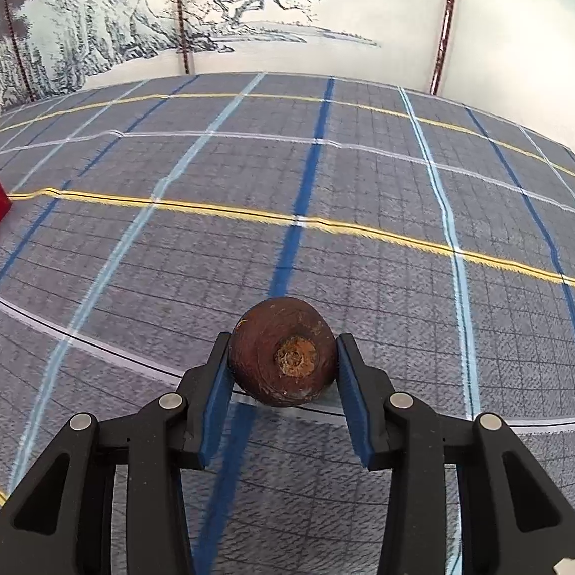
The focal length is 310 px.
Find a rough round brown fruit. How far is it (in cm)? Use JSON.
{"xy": [282, 353], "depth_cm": 10.0}
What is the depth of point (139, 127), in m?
0.291
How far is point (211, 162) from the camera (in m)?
0.236
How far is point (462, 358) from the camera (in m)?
0.132
